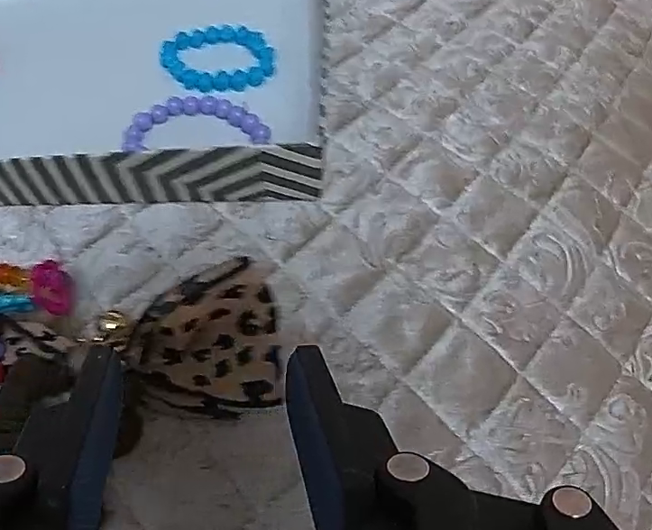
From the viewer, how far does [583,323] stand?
0.210m

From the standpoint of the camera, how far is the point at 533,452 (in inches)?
7.18

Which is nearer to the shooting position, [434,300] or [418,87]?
[434,300]

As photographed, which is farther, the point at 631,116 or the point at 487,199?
the point at 631,116

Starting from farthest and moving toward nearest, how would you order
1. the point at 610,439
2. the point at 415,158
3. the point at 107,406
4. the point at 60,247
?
the point at 415,158 > the point at 60,247 > the point at 610,439 > the point at 107,406

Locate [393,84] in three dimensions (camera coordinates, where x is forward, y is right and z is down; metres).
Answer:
(0.288, 0.039, -0.095)

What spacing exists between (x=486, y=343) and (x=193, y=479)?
11.7 centimetres

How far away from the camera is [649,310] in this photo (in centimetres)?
21.2

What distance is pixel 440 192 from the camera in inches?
9.73

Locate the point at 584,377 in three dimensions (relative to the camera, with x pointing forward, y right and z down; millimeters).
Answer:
(197, 102, 44)

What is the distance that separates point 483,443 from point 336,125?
0.165 meters

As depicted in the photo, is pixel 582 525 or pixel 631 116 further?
pixel 631 116

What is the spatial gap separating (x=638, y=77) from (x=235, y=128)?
25.4 cm

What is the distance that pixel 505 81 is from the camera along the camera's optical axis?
0.288m

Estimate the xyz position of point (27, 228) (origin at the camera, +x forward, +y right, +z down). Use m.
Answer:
(0.239, -0.142, -0.016)

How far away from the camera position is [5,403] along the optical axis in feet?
0.537

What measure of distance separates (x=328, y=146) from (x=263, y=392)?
0.135 m

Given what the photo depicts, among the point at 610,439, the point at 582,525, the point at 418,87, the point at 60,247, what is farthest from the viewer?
the point at 418,87

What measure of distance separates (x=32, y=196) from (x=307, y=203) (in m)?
0.131

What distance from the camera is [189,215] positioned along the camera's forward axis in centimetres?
24.2

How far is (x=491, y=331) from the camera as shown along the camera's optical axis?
0.688 feet

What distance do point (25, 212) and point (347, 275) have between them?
15.9cm

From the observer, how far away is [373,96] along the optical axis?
283 millimetres
